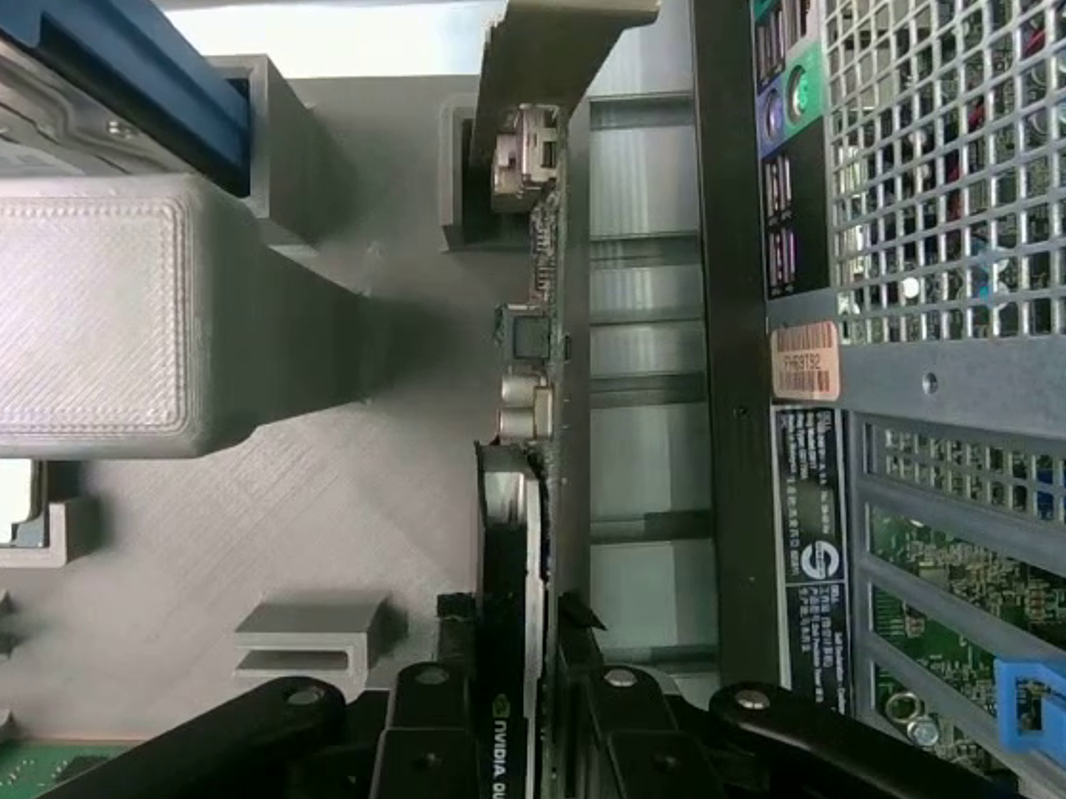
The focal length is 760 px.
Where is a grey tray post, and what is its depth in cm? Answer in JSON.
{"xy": [69, 312], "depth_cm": 7.4}
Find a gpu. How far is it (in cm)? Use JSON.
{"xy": [522, 496], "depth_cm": 13.6}
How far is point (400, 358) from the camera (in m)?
0.215
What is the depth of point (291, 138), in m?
0.190
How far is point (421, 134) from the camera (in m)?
0.214
